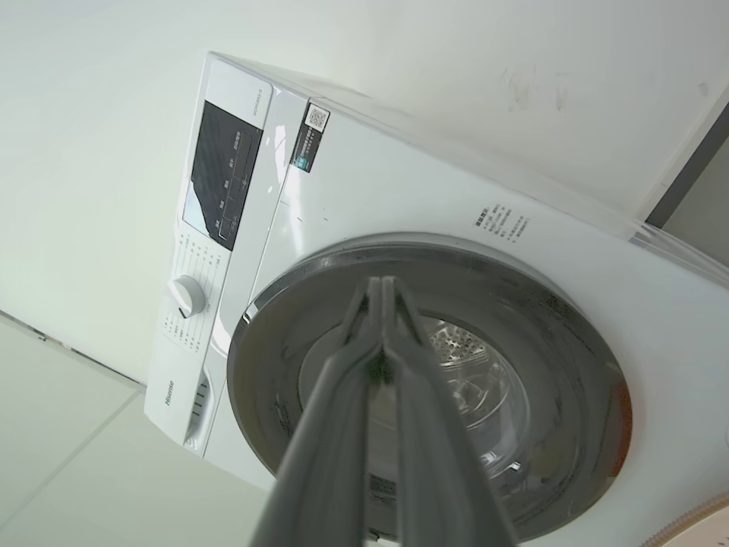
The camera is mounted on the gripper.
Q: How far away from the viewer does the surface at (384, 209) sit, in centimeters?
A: ~40.2cm
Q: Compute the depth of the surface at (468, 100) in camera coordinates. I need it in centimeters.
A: ~88.9cm
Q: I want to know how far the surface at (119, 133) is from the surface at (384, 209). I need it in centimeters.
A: ~109.0cm
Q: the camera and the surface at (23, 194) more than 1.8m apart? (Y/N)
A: N
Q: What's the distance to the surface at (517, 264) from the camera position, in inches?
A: ~15.6in
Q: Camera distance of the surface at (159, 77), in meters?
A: ~1.022m
